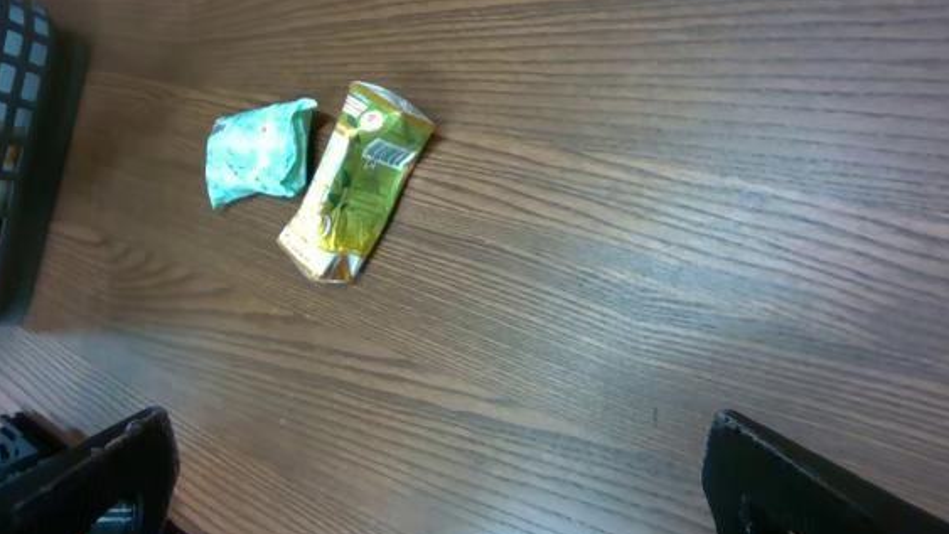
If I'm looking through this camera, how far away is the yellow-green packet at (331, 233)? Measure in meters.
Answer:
0.364 m.
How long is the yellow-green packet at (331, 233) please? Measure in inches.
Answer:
5.2 in.
